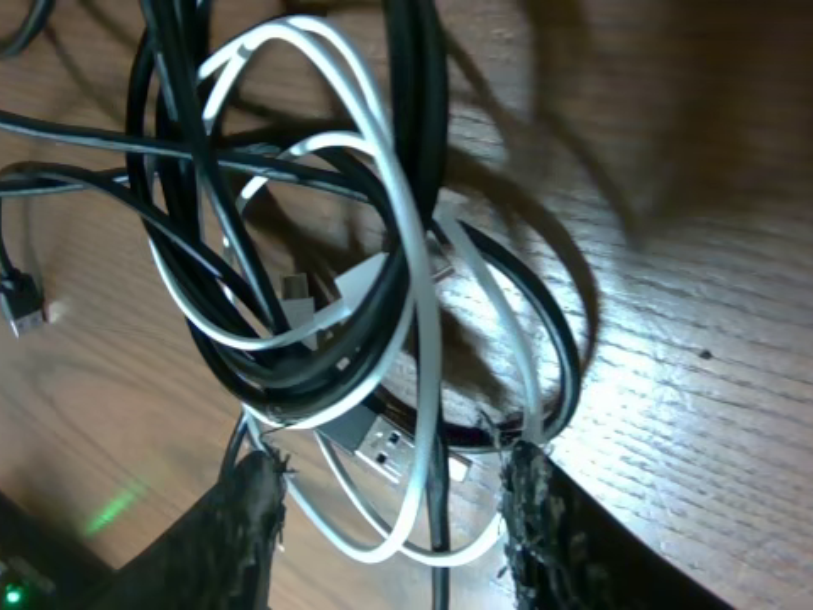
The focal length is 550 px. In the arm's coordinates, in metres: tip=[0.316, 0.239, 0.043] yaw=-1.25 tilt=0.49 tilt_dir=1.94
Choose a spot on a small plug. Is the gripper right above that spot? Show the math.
Small plug: at (17, 290)
Spot straight below the gripper: (478, 359)
Error right in the picture ≈ -0.193 m
Error up in the picture ≈ -0.020 m (measured in the arm's xy plane; from this camera angle, the point appears above the landing spot)
Picture right, in the arm's axes = (cos(yaw), sin(yaw)) = (cos(-1.25), sin(-1.25)) = (0.315, -0.949)
Picture up, in the arm's axes = (-sin(yaw), cos(yaw)) = (0.949, 0.315)
Move = error right * picture right + error up * picture up = -0.193 * (0.315, -0.949) + (-0.020) * (0.949, 0.315) = (-0.080, 0.177) m
Target = tip + move = (0.316, 0.239) + (-0.080, 0.177) = (0.236, 0.416) m
Distance to move = sqrt((-0.080)^2 + 0.177^2) = 0.194 m
Lined up (within 0.02 m)? 0.194 >= 0.02, so no
